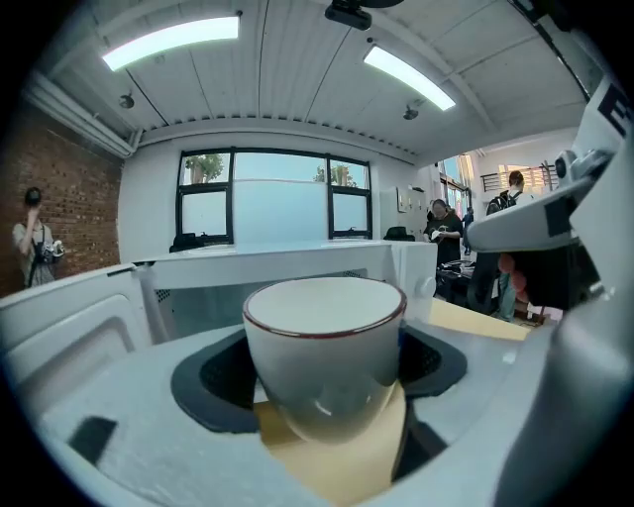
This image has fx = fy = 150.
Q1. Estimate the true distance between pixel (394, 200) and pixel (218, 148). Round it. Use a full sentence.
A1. The 3D distance between pixel (394, 200) and pixel (218, 148) comes to 3.1 metres.

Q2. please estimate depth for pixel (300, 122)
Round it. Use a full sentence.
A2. From where the picture was taken, pixel (300, 122) is about 1.9 metres away.

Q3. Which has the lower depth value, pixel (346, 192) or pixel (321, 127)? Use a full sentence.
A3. Of pixel (346, 192) and pixel (321, 127), the one in front from the camera's view is pixel (321, 127).

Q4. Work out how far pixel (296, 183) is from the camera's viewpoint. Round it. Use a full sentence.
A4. The picture puts pixel (296, 183) at a depth of 2.4 metres.

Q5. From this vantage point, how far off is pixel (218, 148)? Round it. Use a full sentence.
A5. The z-distance from the camera to pixel (218, 148) is 1.9 metres.

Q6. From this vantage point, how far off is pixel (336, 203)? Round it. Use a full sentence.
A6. Measured from the camera, pixel (336, 203) is 2.6 metres away.

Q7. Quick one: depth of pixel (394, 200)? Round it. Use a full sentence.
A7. Pixel (394, 200) is at a depth of 2.3 metres.

